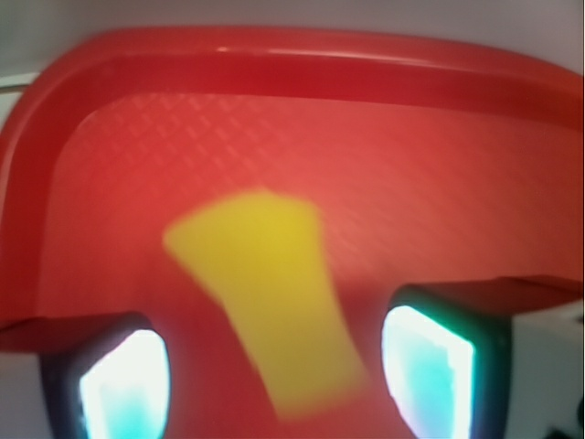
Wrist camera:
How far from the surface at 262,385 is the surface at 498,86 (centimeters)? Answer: 13.6
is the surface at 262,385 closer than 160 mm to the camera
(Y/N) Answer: Y
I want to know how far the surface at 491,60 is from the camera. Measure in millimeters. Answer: 103
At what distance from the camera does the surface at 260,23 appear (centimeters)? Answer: 10.9
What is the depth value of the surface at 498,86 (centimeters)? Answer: 10.4
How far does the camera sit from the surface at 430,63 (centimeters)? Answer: 10.3
